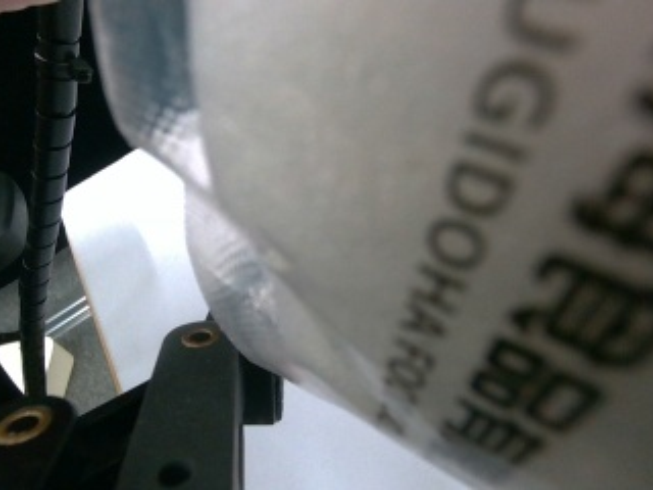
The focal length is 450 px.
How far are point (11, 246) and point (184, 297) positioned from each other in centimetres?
9.7

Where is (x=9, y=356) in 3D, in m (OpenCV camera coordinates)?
(-0.728, 0.256, 0.983)

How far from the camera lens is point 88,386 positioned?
3.416 ft

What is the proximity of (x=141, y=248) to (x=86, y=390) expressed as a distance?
0.923 metres

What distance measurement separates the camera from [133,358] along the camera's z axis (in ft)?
0.838

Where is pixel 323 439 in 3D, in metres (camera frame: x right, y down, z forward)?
(-0.002, 0.089, 0.203)

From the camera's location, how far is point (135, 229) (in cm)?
32.2

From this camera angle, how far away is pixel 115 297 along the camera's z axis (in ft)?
0.946

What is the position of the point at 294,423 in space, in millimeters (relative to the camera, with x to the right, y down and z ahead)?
(-15, 85, 211)

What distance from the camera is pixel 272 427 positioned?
0.696 feet

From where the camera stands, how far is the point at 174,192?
1.100 ft

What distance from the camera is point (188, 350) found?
3.47 inches

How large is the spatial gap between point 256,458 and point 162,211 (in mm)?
195

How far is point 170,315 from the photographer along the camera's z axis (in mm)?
267

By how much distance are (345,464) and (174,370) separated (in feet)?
0.456

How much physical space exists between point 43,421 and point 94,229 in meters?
0.299

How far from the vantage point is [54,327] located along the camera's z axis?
1.150m
